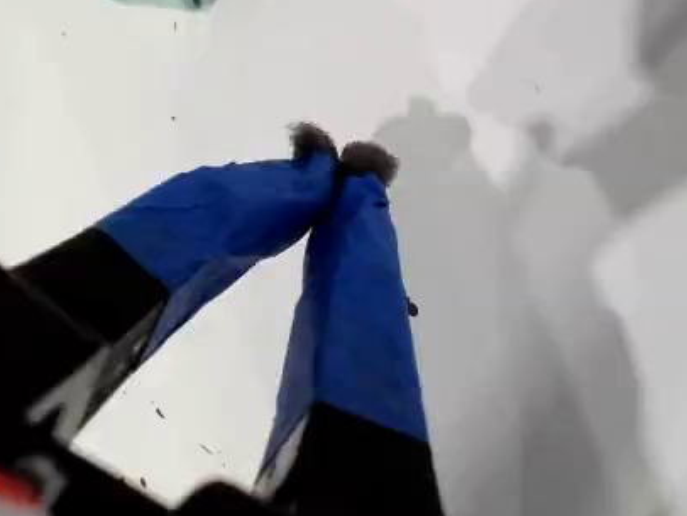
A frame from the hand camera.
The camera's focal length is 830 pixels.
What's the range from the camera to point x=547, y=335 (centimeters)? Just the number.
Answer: 15.1
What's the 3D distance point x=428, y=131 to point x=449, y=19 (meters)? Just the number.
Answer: 0.021
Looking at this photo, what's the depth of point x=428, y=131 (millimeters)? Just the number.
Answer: 157
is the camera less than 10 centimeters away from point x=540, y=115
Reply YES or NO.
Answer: NO.
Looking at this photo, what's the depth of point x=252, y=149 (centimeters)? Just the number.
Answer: 18.1
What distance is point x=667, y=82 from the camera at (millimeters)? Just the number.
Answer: 136
